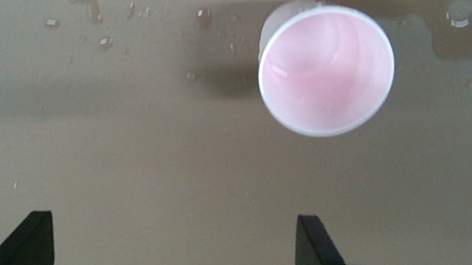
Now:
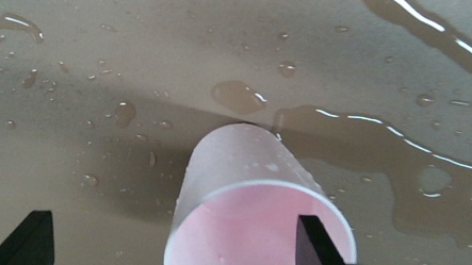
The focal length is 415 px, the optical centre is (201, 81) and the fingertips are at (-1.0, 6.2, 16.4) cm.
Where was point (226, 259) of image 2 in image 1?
[304, 98]
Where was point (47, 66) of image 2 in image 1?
out of view
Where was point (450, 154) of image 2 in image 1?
out of view
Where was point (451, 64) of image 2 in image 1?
out of view
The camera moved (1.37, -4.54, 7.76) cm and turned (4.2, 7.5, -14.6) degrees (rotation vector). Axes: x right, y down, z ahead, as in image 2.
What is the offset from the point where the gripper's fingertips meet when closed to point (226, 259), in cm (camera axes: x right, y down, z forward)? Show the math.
Same point in image 1: (304, 98)
Lens distortion: small
With the camera's turn undone = (304, 98) rotated by (-4.2, -7.5, 14.6) degrees = (238, 146)
Disparity in y = 146 − 259 = -113 px
Pixels from centre = 146 − 81 = 65 px
Depth = (focal length × move down − pixels from centre × move ahead) / disparity = (415 × (-4.54) − 65 × 7.76) / (-113) = (-1884.1 − 504.4) / (-113) = -2388.5 / (-113) = 21.1 cm
Right of the camera = (x − centre x) × depth / focal length = (226 − 201) × 21.1 / 415 = 1.3 cm
Down from the camera = (y − centre y) × depth / focal length = (259 − 81) × 21.1 / 415 = 9.1 cm
Offset = (right, down, depth) − fingertips = (1.3, 9.1, 21.1) − (-1.0, 6.2, 16.4) = (2.3, 2.9, 4.7) cm
If I closed now, would that point be between the fingertips? no
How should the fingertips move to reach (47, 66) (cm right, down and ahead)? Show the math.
Same point in image 1: out of view, so can't triangulate
Depth by eye ≈ 22.5 cm
Right of the camera = (x − centre x) × depth / focal length = (47 − 201) × 22.5 / 415 = -8.3 cm
Down from the camera = (y − centre y) × depth / focal length = (66 − 81) × 22.5 / 415 = -0.8 cm
Offset = (right, down, depth) − fingertips = (-8.3, -0.8, 22.5) − (-1.0, 6.2, 16.4) = (-7.3, -7.0, 6.1) cm
If I closed now, would that point be between the fingertips? no
